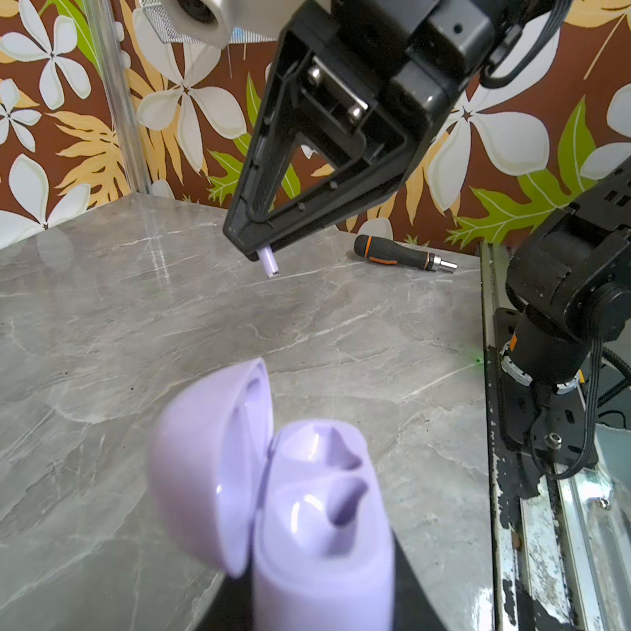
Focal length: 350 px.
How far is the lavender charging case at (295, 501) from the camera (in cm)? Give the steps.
Physical span ≈ 3.8 cm
Endpoints: (171, 536), (376, 479)
Apparent span = √((376 - 171)² + (536 - 479)²) = 213 px
Distance = focal length · physical span / apparent span = 350 · 3.8 / 213 = 6.2 cm
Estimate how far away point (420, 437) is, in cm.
31.2
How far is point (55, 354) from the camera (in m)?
0.374
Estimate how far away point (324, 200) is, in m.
0.145
